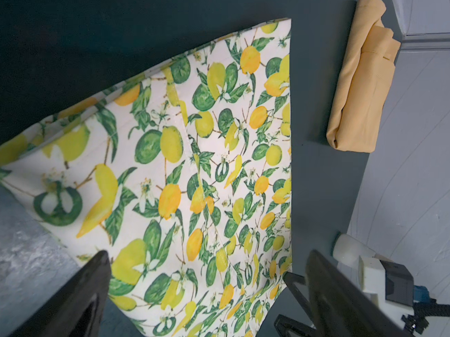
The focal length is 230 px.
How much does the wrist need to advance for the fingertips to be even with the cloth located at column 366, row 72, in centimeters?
Roughly 28.3cm ahead of the tips.
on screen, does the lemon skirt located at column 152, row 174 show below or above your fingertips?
In the photo, the lemon skirt located at column 152, row 174 is above the fingertips.
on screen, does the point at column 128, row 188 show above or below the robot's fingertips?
The point at column 128, row 188 appears above the robot's fingertips in the picture.
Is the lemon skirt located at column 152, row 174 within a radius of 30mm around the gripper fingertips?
No.
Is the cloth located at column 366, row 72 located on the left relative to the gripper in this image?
No.
